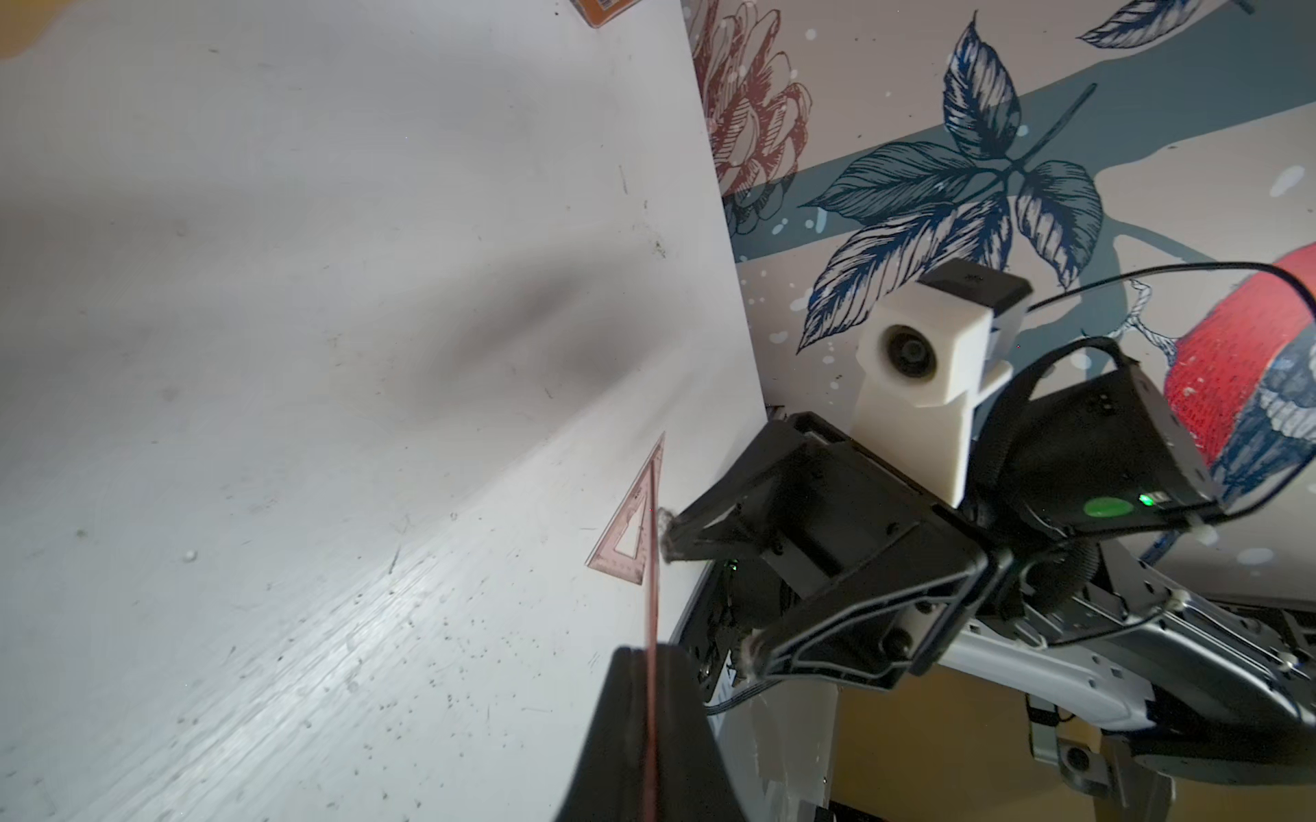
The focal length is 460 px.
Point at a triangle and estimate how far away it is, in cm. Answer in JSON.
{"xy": [619, 555], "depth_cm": 33.4}
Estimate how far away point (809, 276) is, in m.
0.64
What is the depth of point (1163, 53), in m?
0.42
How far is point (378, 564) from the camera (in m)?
0.19
